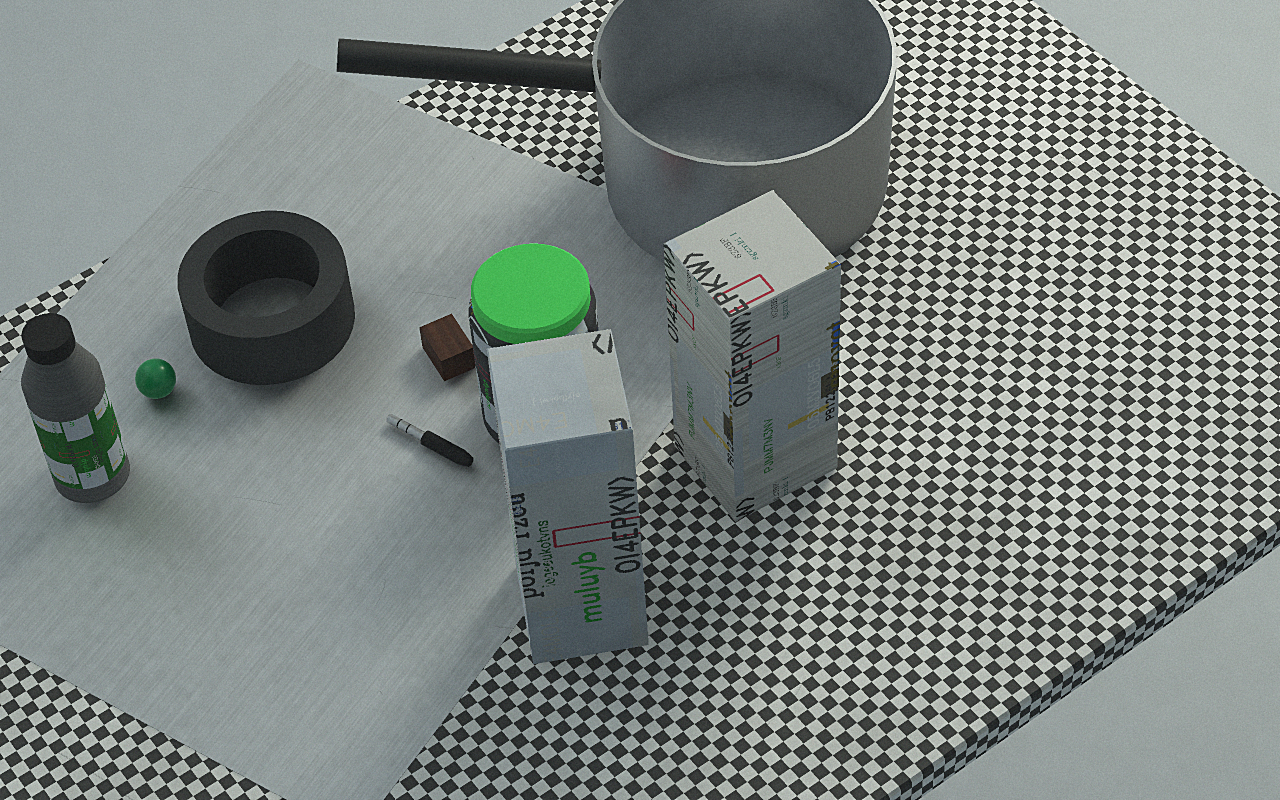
<question>is the camera less than 10ft away from the bottle at (72, 412)
Return JSON.</question>
<answer>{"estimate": true}</answer>
<question>Quick one: depth of the pot at (712, 107)? Use feet. Return JSON.</question>
<answer>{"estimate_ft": 6.4}</answer>
<question>Quick check: how far is the ball at (155, 378) from the bottle at (72, 412)? Use feet. Return JSON.</question>
<answer>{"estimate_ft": 0.4}</answer>
<question>Determine whether the box at (754, 353) is positioned farther from the camera than the surface at (660, 25). Return JSON.</question>
<answer>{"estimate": false}</answer>
